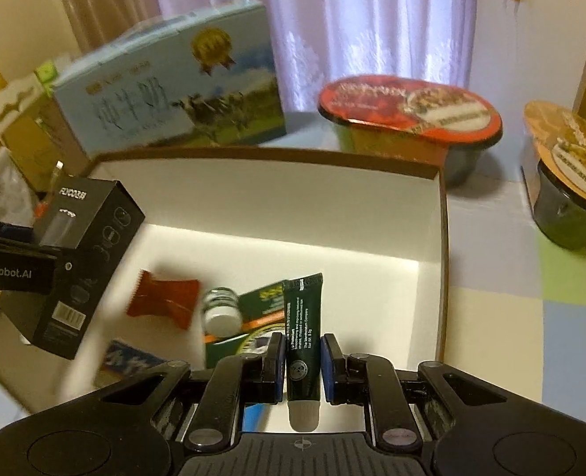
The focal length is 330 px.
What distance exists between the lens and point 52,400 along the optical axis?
0.231 metres

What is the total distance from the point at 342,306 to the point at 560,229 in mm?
245

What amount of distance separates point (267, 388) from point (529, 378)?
249 millimetres

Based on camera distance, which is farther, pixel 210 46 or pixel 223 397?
pixel 210 46

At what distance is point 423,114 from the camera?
0.305 metres

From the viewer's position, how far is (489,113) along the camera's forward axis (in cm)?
29.7

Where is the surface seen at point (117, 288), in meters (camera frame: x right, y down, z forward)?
(-0.195, 0.053, 0.327)

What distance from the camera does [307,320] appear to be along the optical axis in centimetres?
12.3

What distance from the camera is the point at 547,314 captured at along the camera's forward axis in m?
0.237

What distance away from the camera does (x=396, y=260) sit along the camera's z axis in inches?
11.78

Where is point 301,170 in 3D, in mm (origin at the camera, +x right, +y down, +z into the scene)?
(7, -52, 253)

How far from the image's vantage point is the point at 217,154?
0.875ft

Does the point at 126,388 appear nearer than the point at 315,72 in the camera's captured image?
Yes

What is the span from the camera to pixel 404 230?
0.880ft

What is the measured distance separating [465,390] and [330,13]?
1304 mm

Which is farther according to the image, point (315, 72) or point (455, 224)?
point (315, 72)

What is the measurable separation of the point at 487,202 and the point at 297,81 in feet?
3.717
